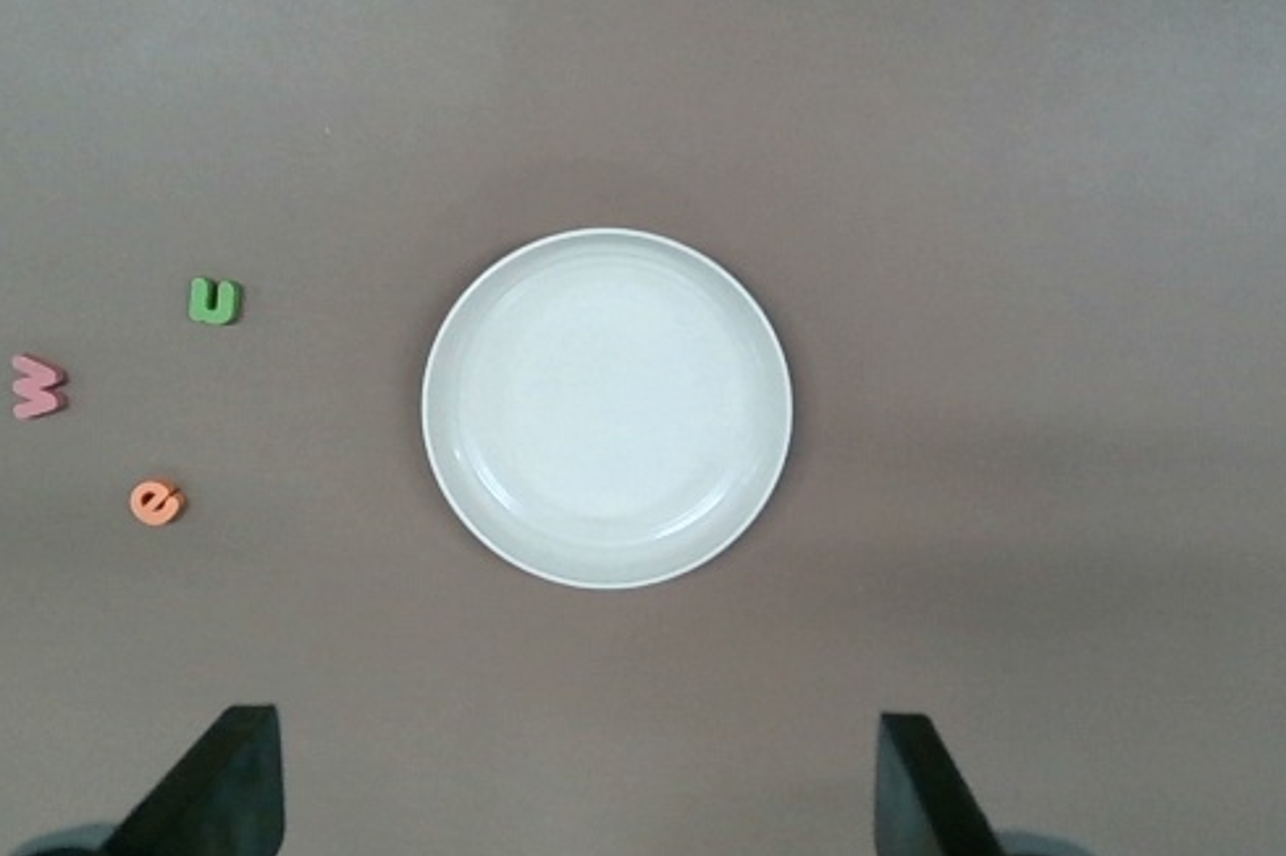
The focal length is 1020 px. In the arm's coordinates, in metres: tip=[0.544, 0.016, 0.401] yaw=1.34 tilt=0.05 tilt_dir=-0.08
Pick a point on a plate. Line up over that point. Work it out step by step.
Plate: at (604, 395)
Where the gripper would land: (623, 357)
Gap right in the image ≈ -0.010 m
Gap up in the image ≈ -0.021 m
Image right, in the arm's axes = (cos(yaw), sin(yaw)) = (cos(1.34), sin(1.34)) = (0.229, 0.973)
Image up, in the arm's axes = (-sin(yaw), cos(yaw)) = (-0.973, 0.229)
Move = gap right × image right + gap up × image up = -0.010 × (0.229, 0.973) + (-0.021) × (-0.973, 0.229) = (0.018, -0.015) m
Target = tip + move = (0.544, 0.016) + (0.018, -0.015) = (0.562, 0.001) m
Distance to move = √(0.018² + (-0.015)²) = 0.023 m
Already lined up (within 0.02 m)? 0.023 ≥ 0.02, so no
